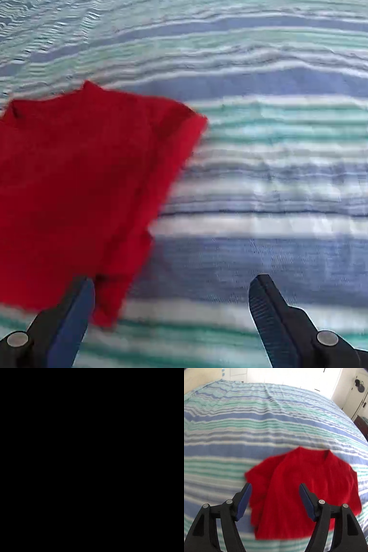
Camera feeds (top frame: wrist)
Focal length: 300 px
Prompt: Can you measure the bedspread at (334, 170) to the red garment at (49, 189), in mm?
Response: Straight line: 221 mm.

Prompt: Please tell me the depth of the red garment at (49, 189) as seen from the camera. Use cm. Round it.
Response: Close to 22 cm.

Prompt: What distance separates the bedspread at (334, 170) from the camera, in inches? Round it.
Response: It's 8 in away.

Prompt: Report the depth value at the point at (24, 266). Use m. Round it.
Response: Depth: 0.19 m.

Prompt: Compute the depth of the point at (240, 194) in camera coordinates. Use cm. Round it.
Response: Looks like 21 cm.

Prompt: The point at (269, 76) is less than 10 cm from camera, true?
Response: no

